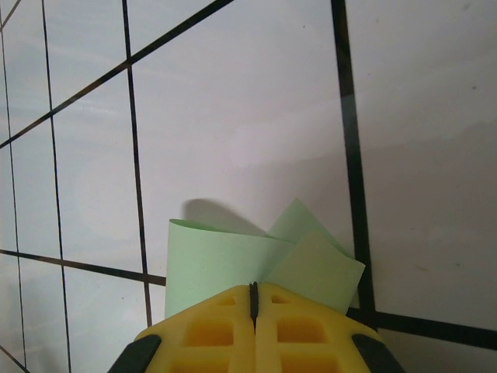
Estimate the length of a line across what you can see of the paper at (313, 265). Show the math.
Real span ≈ 2.0 cm
Opposite edges: (288, 255), (358, 283)
Span in pixels = sqrt((358 - 288)^2 + (283 - 255)^2) = 75 px
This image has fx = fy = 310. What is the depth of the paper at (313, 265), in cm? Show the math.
Distance from the camera = focal length * real span / span in pixels = 310 * 2.0 / 75 = 8.3 cm
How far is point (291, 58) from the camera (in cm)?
8.8
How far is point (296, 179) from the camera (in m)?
0.09
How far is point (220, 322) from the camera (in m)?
0.07
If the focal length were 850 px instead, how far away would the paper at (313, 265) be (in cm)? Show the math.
Distance from the camera = focal length * real span / span in pixels = 850 * 2.0 / 75 = 22.7 cm
